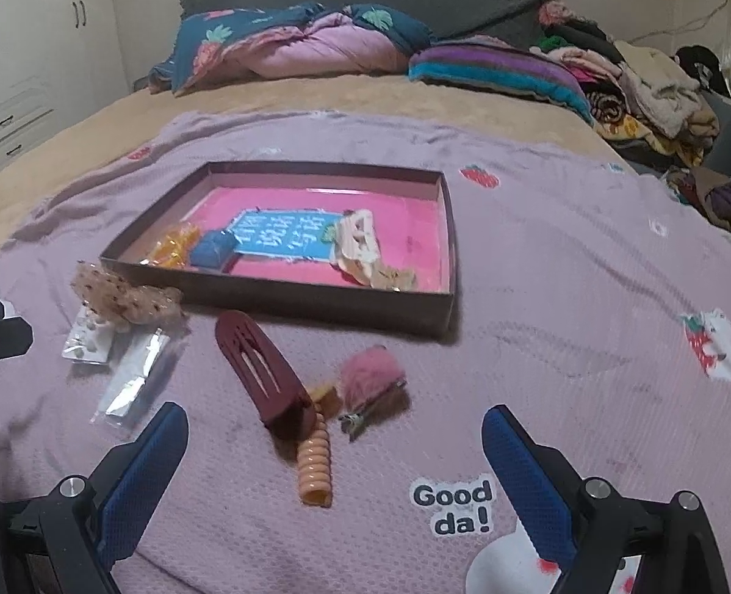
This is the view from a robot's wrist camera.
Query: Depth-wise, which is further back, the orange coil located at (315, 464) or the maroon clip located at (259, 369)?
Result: the maroon clip
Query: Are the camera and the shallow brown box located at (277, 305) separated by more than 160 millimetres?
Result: Yes.
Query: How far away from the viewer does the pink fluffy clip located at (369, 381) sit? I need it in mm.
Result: 212 millimetres from the camera.
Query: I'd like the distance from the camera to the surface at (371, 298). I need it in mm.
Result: It's about 256 millimetres away.
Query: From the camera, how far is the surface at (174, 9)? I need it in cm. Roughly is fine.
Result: It's about 175 centimetres away.
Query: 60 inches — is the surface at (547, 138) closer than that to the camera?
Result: Yes.
